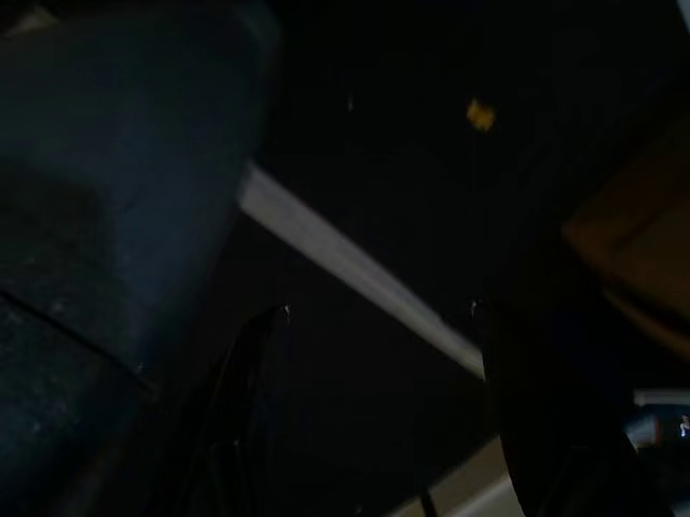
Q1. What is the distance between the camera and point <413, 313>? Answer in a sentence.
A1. Point <413, 313> sits about 649 millimetres away.

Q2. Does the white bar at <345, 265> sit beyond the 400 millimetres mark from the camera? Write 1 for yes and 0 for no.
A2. 1

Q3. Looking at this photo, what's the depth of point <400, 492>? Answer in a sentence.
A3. The depth is 844 millimetres.

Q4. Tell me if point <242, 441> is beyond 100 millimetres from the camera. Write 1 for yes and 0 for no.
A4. 0

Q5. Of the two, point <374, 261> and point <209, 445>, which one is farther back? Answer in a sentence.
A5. I'd go with point <374, 261>.

